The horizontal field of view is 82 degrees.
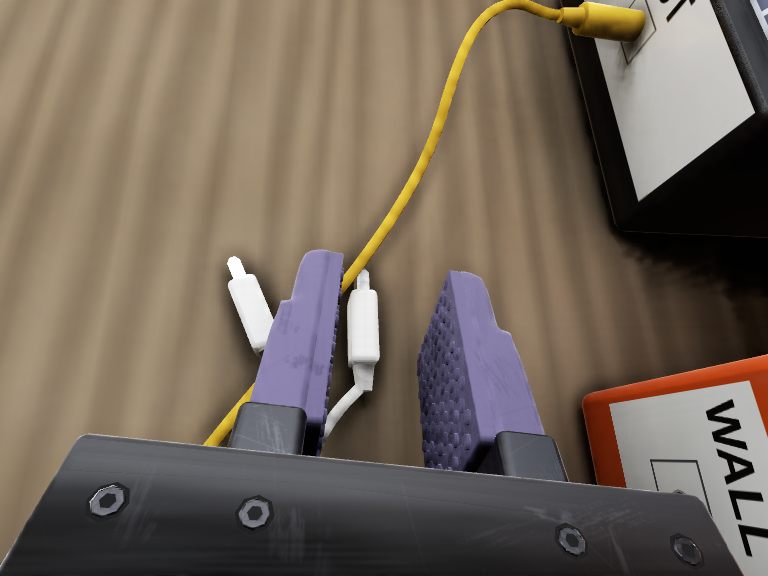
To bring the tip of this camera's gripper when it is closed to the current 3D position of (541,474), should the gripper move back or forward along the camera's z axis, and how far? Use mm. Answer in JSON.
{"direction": "back", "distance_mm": 56}

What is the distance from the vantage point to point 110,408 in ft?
0.50

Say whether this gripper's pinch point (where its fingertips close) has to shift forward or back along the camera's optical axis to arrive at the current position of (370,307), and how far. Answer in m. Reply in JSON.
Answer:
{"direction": "forward", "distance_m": 0.030}

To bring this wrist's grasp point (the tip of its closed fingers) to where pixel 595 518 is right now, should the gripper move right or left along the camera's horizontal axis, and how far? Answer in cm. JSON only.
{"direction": "right", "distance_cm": 3.1}

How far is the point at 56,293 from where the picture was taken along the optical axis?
16.2 centimetres

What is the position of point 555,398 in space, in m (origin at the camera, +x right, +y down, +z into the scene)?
(0.069, 0.044, 0.178)

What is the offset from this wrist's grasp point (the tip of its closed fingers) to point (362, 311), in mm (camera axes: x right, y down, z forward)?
(-8, 1, 29)

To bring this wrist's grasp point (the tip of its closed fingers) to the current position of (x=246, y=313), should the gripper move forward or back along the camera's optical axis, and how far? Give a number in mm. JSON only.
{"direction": "forward", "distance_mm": 22}

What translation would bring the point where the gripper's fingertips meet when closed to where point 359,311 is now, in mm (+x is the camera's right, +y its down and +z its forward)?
(-9, 1, 29)

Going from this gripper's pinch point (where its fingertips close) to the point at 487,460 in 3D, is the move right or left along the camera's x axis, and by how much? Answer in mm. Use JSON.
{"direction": "right", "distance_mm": 19}

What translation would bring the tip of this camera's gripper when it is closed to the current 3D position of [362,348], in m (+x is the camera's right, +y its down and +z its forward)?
(-0.007, 0.014, 0.024)

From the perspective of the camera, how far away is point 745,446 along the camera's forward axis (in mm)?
108

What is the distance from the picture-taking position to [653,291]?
204 millimetres

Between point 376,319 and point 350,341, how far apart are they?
12 mm

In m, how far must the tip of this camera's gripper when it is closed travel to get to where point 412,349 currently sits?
0.05

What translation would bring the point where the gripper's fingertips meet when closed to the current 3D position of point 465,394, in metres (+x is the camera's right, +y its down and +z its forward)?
(0.017, 0.015, -0.039)

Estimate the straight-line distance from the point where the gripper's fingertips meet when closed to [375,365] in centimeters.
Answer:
4.6

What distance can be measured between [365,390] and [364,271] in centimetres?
4.4

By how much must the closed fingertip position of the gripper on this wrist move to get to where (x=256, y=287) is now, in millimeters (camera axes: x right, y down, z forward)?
(-45, -7, 26)
